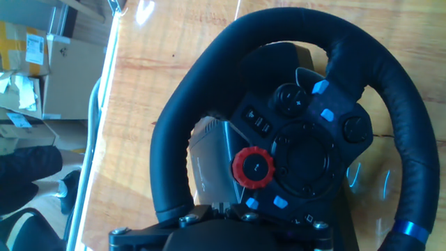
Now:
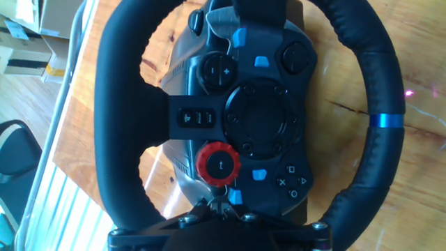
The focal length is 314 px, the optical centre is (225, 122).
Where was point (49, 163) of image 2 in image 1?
[78, 244]
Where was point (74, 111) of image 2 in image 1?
[100, 187]
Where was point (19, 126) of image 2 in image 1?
[32, 214]
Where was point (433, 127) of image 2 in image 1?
out of view
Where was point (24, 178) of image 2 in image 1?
out of view
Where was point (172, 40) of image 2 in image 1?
hidden
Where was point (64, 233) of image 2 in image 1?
out of view
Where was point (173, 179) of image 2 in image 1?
hidden
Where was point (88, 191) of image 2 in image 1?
out of view
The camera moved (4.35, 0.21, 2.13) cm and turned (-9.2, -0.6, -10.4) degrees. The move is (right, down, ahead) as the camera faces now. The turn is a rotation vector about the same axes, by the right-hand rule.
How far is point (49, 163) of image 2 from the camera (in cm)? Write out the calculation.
In image 1: (78, 244)
Lens distortion: small
Without the rotation = (78, 244) rotated by (9.2, 0.6, 10.4) degrees = (74, 162)
Shift in x = 74 − 49 = 25 px
Pixels from centre = 74 − 225 = -151 px
Depth = (focal length × move right − pixels from centre × move ahead) / shift = (314 × 4.35 − (-151) × 2.13) / 25 = (1365.9 − (-321.63)) / 25 = 1687.53 / 25 = 67.5 cm
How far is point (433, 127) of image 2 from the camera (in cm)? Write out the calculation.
In image 1: out of view, so can't triangulate
Depth by eye ≈ 34.1 cm
